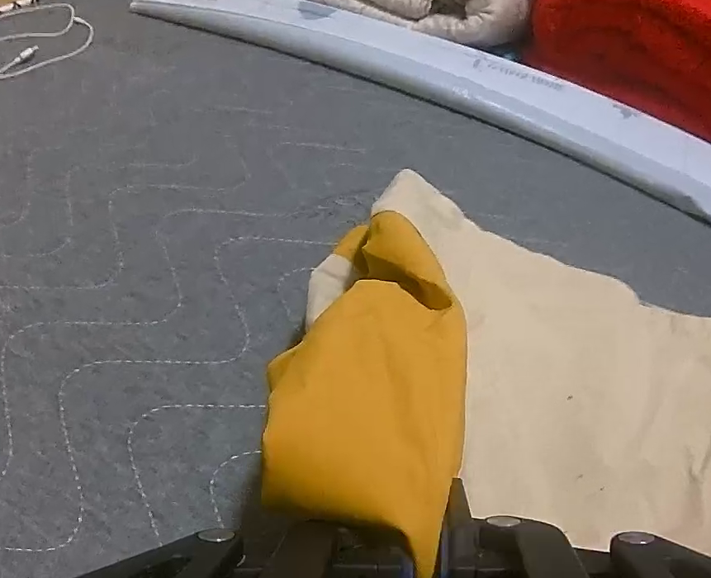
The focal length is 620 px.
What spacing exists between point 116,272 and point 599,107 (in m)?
0.64

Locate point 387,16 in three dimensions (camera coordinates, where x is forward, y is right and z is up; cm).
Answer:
(85.1, 3.9, 40.9)

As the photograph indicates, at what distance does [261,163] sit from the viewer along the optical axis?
52.4 centimetres

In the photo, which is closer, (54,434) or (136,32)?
(54,434)

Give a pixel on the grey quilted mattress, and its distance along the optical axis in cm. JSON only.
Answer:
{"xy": [31, 304], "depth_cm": 34.9}

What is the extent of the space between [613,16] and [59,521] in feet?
2.80

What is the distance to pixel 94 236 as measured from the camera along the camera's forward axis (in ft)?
1.34

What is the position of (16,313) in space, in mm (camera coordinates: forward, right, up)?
(341, -214, -11)

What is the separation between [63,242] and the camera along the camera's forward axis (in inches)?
15.75

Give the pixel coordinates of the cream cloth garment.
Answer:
[651,419]

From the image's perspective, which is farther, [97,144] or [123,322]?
[97,144]

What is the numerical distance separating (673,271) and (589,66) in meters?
0.41

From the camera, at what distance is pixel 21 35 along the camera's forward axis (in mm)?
660

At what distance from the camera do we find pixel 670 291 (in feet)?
1.67

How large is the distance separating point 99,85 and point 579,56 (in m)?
0.64

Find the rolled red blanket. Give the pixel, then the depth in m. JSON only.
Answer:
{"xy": [701, 64], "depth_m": 0.714}

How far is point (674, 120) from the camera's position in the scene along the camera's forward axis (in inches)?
30.86

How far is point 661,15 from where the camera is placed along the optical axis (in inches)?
27.65

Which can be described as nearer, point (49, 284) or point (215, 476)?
point (215, 476)

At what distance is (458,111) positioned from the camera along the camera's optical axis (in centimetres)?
70.7
